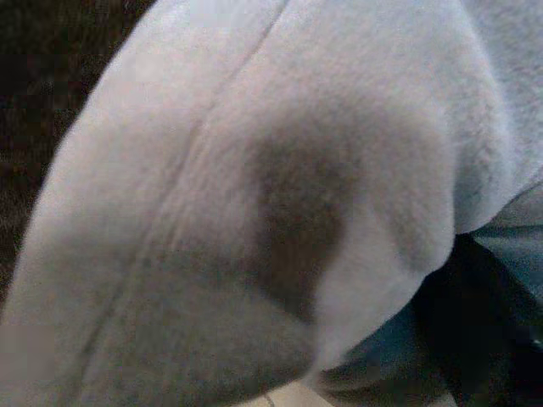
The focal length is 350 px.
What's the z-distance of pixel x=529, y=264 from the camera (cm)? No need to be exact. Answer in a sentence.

From the viewpoint of this photo, pixel x=529, y=264 is 8 centimeters away.

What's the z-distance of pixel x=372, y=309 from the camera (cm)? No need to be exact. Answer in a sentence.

From the viewpoint of this photo, pixel x=372, y=309 is 6 centimeters away.

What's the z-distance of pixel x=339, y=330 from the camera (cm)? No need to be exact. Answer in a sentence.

From the viewpoint of this photo, pixel x=339, y=330 is 6 centimeters away.

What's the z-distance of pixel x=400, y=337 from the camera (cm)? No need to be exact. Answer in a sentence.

From the viewpoint of this photo, pixel x=400, y=337 is 8 centimeters away.

